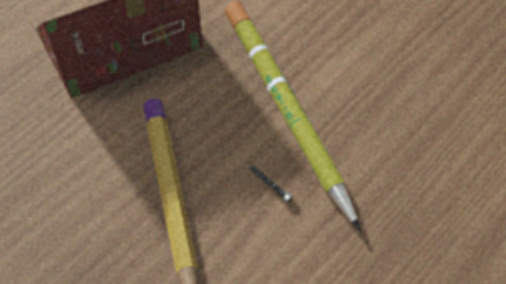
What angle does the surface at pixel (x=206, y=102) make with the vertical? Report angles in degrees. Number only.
90
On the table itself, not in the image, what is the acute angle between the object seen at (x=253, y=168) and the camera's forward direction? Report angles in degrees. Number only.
46
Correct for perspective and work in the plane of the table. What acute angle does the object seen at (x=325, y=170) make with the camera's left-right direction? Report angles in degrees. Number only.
66
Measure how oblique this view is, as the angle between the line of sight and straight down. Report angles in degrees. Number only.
31
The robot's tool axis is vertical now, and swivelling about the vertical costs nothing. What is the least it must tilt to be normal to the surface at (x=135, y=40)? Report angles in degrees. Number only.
90
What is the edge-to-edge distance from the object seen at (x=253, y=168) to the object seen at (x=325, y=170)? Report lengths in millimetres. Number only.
13
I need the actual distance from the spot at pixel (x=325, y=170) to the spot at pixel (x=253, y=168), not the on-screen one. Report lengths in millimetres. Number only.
31
